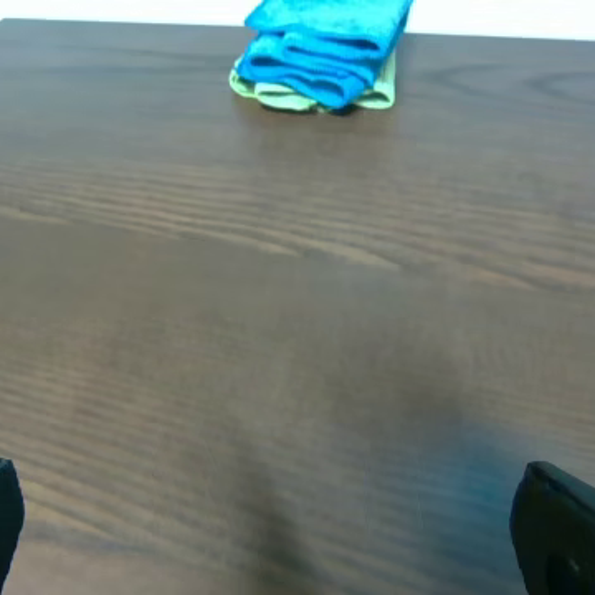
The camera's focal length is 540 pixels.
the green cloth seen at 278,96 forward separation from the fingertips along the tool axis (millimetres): 394
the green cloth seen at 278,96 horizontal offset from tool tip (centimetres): 1.3 right
